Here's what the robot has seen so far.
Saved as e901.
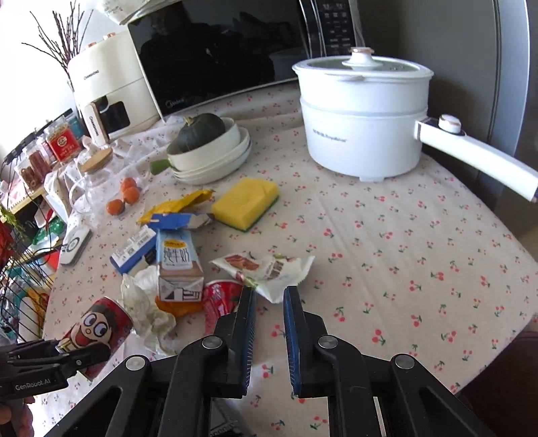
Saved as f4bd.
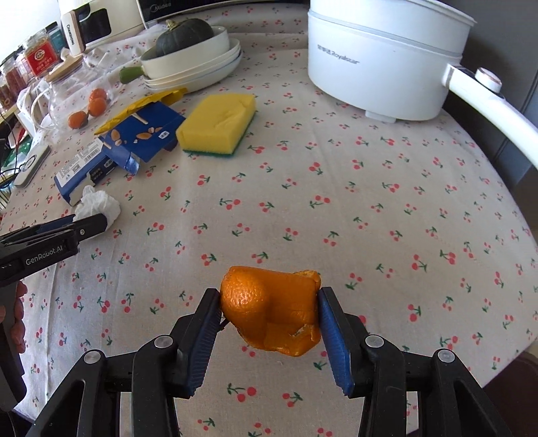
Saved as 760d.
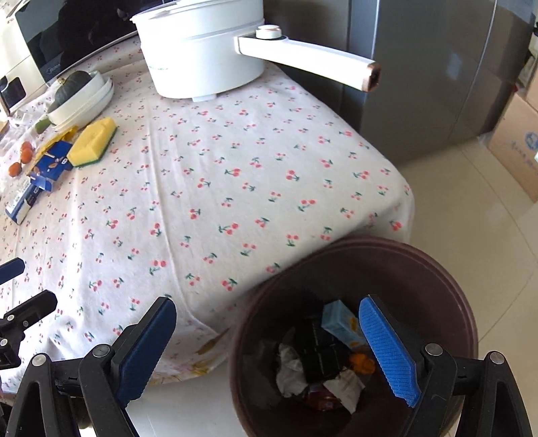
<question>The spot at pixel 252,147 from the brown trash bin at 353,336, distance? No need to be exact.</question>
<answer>0.34 m</answer>
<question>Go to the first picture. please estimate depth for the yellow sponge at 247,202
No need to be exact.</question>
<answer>0.33 m</answer>
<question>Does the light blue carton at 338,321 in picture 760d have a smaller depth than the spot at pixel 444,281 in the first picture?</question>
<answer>no</answer>
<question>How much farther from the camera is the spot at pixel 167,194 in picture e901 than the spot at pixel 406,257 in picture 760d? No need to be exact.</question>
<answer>0.23 m</answer>
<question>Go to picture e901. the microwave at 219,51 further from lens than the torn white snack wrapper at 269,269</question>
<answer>yes</answer>
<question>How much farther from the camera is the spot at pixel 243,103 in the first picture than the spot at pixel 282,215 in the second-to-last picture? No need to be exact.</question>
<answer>0.30 m</answer>
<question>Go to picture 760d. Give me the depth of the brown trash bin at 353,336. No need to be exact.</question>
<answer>0.35 m</answer>
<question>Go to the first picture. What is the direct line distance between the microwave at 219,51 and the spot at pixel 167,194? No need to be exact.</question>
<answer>0.33 m</answer>
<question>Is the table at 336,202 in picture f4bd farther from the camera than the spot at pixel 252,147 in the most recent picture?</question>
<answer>no</answer>
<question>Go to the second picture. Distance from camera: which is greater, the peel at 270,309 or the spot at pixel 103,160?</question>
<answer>the spot at pixel 103,160</answer>
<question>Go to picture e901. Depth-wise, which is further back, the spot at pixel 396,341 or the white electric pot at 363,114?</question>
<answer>the white electric pot at 363,114</answer>
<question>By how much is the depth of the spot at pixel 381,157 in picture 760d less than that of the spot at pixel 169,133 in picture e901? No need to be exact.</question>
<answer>0.25 m</answer>
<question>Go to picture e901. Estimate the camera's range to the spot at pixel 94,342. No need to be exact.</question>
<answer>0.15 m</answer>
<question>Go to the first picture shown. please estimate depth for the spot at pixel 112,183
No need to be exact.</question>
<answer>0.47 m</answer>
